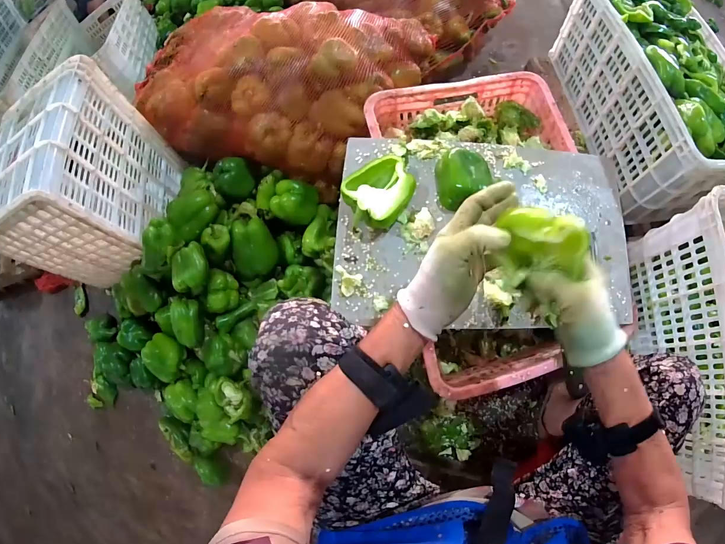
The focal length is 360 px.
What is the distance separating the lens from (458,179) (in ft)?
1.605

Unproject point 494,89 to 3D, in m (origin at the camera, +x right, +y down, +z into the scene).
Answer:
(0.236, -0.343, 0.583)

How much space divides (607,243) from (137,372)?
954 millimetres

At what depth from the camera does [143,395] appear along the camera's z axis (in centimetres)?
72.3

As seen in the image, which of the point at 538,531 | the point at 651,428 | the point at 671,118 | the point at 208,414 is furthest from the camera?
the point at 208,414

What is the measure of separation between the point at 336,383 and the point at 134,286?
1.843 ft

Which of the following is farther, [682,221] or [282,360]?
[682,221]

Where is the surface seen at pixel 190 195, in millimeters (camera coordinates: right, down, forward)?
(-363, -149, 681)

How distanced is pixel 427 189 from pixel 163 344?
1.910 ft

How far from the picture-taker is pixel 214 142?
28.22 inches

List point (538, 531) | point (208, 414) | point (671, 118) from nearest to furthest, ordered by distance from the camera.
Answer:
point (538, 531), point (671, 118), point (208, 414)

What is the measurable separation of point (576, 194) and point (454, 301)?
34.7 centimetres

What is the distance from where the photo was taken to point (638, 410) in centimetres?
24.2

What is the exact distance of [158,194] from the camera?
28.10 inches

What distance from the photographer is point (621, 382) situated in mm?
254

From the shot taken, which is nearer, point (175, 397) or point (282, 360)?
point (282, 360)

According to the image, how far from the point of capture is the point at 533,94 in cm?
58.3

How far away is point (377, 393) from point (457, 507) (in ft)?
0.614

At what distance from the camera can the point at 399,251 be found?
513 millimetres

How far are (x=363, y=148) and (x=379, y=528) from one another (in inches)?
21.00

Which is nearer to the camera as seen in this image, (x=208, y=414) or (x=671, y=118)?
(x=671, y=118)

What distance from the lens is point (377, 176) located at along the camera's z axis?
52.3cm

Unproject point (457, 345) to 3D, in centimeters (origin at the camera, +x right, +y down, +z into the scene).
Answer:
(17.0, 13.5, 63.5)
